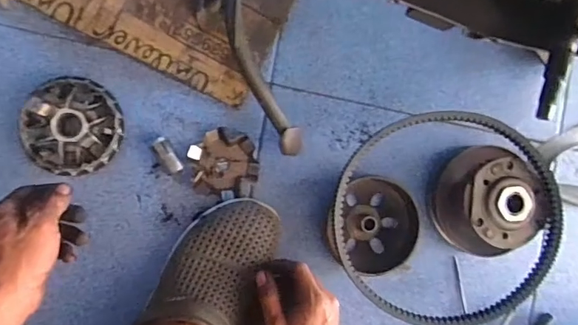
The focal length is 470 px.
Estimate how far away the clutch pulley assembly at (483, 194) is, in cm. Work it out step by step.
Opposite edges: (432, 200), (548, 201)
Actual size ~ 13.9 cm
Size in the image = sqrt((548 - 432)**2 + (201 - 200)**2) = 116 px
Depth = focal length * actual size / size in the image = 470 * 13.9 / 116 = 56.3 cm
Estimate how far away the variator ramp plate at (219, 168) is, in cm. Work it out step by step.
Opposite edges: (223, 126), (223, 200)
Actual size ~ 8.7 cm
Size in the image = 200 - 126 = 74 px
Depth = focal length * actual size / size in the image = 470 * 8.7 / 74 = 55.3 cm
